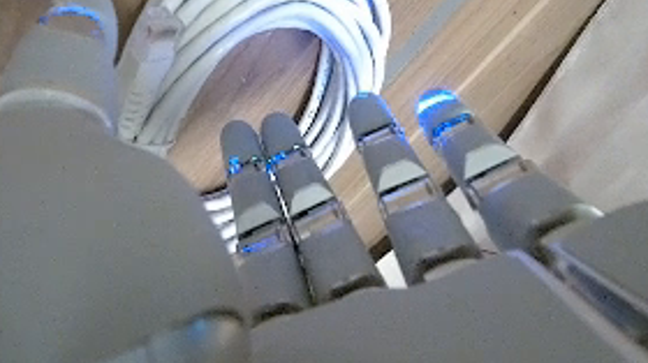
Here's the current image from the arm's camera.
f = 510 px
[request] Who's closer to the camera, the surface at x=586, y=160 or the surface at x=202, y=146?
[reply] the surface at x=202, y=146
[request] How far is the surface at x=3, y=58 from the surface at x=600, y=15?
[reply] approximately 0.435 metres
[request] How far back is the surface at x=568, y=114 relative to the surface at x=295, y=107, as seen by the camera?
[reply] approximately 0.205 metres
[request] What's the camera's distance to the surface at x=339, y=58?
[reply] approximately 0.227 metres
[request] Guess how far the surface at x=600, y=15 is from the lens.
[reply] approximately 0.439 metres
